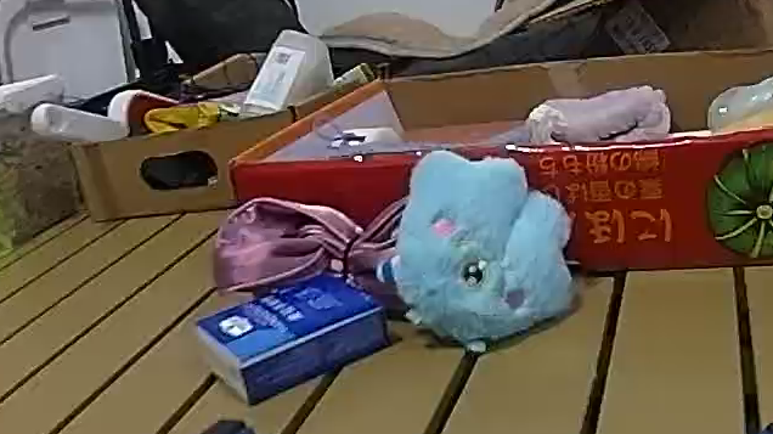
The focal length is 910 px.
1. What does the plush @ [479, 274] measure across? Tell me briefly.
A gripper closing on the plush @ [479, 274] needs an opening of about 8.2 cm.
2. Depth to the plush @ [479, 274], please. Tell me briefly.
The plush @ [479, 274] is at a depth of 38.9 cm.
